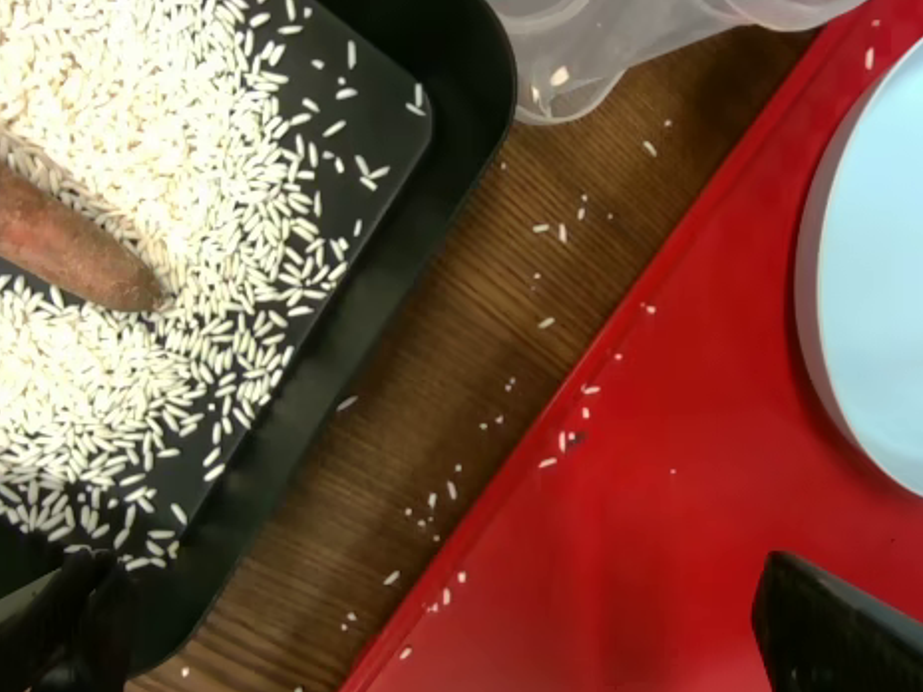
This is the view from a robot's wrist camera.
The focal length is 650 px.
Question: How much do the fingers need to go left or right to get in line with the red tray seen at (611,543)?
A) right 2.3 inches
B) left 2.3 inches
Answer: A

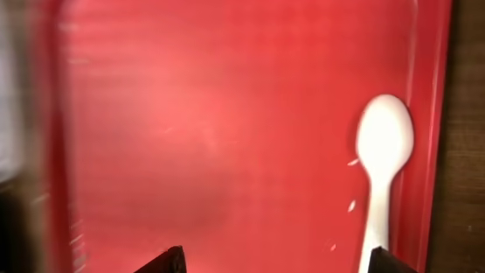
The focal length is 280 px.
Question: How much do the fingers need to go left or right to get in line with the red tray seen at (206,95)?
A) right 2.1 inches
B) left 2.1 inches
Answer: B

